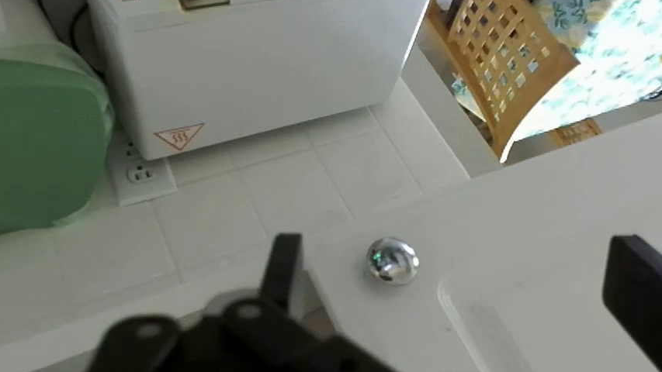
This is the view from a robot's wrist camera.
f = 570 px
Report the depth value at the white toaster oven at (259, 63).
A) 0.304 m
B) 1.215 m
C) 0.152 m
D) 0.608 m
D) 0.608 m

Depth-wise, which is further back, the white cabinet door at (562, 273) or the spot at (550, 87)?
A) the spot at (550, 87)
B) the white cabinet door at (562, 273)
A) the spot at (550, 87)

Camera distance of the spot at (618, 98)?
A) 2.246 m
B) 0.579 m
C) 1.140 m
A) 2.246 m

